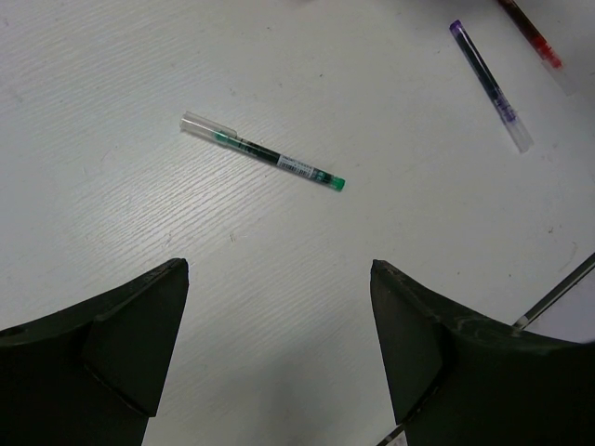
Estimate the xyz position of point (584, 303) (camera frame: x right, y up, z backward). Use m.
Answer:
(0.273, -0.071, -0.335)

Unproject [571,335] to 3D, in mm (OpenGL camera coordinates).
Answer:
(255, -99, -328)

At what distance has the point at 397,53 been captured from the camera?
1.115 ft

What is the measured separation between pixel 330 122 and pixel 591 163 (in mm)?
274

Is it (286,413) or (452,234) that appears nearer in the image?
(286,413)

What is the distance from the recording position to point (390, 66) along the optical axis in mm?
336

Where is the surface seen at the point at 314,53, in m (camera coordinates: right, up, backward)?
(0.022, 0.155, -0.324)

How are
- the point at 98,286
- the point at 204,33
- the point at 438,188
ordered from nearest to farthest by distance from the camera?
the point at 98,286 → the point at 204,33 → the point at 438,188

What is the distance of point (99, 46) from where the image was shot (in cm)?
29.0

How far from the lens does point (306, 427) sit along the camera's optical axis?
280 mm

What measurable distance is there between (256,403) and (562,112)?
40.2cm

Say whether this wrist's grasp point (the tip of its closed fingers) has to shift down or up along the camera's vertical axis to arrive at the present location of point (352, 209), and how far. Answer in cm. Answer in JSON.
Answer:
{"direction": "up", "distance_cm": 3.1}

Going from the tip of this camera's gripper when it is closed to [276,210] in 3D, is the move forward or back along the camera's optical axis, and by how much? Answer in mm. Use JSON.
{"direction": "forward", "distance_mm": 149}

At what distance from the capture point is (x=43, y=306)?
258 mm

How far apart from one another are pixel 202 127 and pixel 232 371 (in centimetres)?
19.3

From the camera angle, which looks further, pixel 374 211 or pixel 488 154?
pixel 488 154

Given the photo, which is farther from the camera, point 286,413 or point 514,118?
point 514,118

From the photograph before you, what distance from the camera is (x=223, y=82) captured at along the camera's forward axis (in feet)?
0.999

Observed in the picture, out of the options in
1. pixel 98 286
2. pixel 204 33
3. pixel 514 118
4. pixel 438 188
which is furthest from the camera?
pixel 514 118

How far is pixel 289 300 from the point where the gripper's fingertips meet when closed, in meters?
0.148

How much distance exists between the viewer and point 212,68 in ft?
0.999

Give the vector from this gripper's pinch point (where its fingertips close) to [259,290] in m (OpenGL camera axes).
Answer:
(-0.019, -0.033, -0.138)

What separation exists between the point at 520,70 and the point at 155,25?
1.145 ft

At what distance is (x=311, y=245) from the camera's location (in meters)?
0.300

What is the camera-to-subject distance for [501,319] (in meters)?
0.322

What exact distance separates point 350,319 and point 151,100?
9.40 inches

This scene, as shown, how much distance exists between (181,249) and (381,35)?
0.266m
